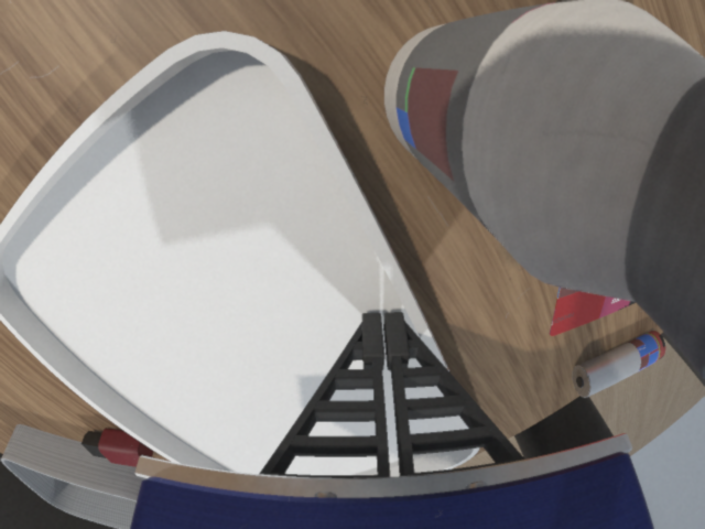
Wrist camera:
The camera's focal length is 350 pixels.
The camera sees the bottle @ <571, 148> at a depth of 1.1 in.
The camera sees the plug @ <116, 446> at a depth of 5.9 in.
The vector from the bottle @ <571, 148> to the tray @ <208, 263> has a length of 4.2 in.
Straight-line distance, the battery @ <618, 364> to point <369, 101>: 7.8 in.
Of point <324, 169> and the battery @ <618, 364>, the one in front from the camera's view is point <324, 169>.
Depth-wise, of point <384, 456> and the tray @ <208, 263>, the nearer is point <384, 456>.
